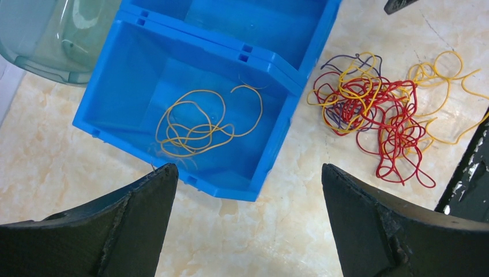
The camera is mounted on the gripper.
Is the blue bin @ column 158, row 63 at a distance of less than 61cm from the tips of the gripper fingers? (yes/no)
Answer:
Yes.
